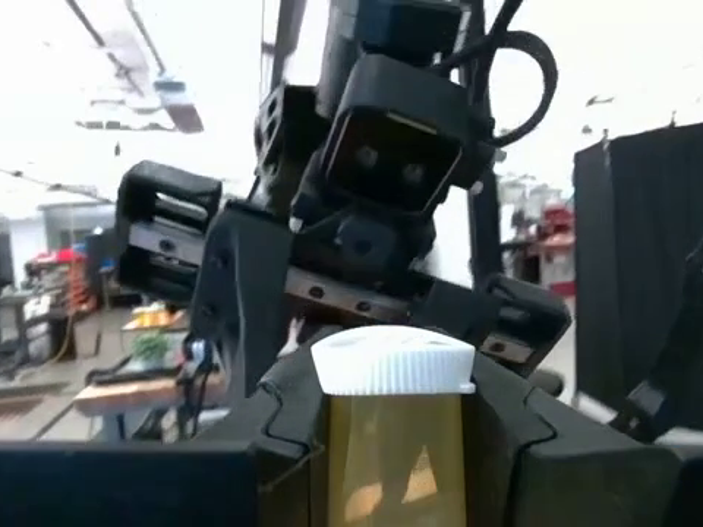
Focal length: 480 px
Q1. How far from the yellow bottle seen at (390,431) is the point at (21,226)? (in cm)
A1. about 613 cm

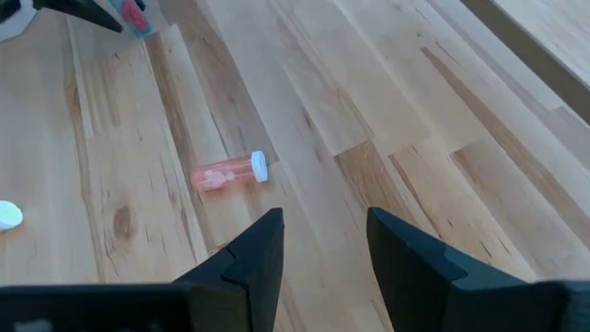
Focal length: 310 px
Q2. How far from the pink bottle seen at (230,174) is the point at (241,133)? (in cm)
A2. about 5 cm

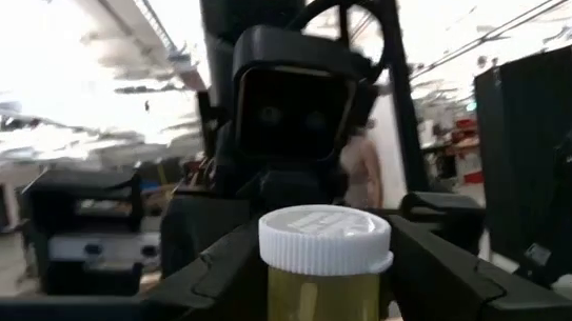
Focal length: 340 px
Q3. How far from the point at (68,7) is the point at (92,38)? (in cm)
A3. about 56 cm

